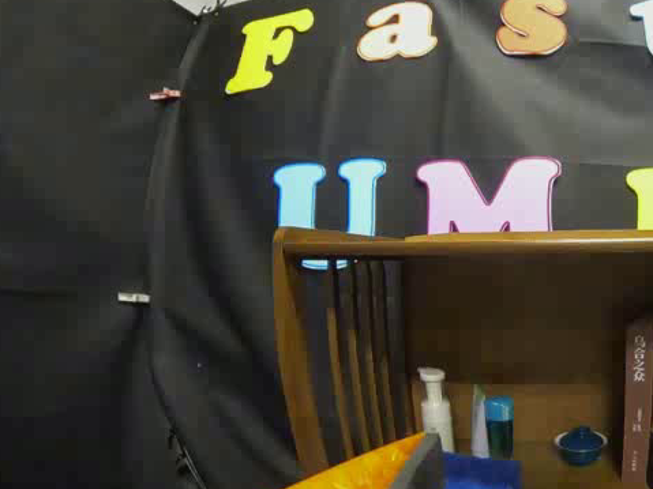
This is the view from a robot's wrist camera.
- What distance is there between the small blue lidded pot near [580, 446] and the white pump bottle near [435, 409]?
- 21.3 cm
- distance pixel [262, 444] and pixel [217, 15]
- 164.5 cm
- Which one is more in the foreground, pixel [217, 15] or the small blue lidded pot near [580, 446]?
- the small blue lidded pot near [580, 446]
- distance from camera to the white pump bottle near [435, 409]?
- 57.4 cm
- How far are pixel [355, 241] and pixel [438, 274] from each other?
- 34.1 cm
